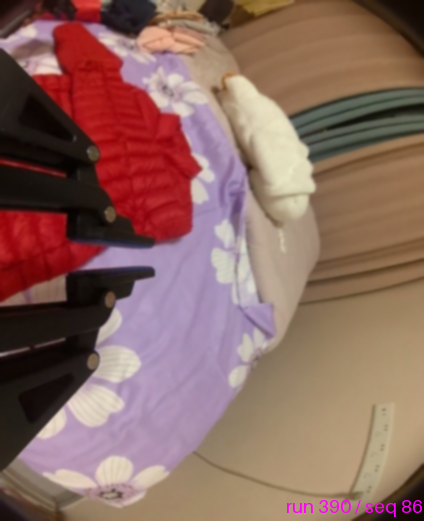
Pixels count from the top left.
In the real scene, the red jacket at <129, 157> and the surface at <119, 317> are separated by 10.2 inches, point to point.
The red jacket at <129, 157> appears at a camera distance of 11.6 inches.
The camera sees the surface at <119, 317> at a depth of 10.7 inches.
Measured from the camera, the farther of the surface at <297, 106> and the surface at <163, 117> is the surface at <297, 106>.
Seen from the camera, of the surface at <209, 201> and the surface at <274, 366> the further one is the surface at <274, 366>.
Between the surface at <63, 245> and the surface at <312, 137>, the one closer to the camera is the surface at <63, 245>.
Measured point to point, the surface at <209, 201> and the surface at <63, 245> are 14.7 inches apart.
